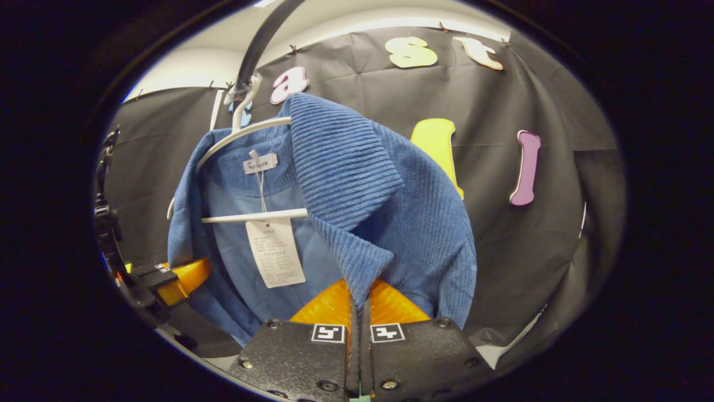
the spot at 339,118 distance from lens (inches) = 4
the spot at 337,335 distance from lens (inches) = 2
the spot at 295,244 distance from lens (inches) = 7
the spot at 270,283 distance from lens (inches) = 6
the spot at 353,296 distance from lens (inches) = 4
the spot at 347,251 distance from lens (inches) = 4
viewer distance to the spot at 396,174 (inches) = 4
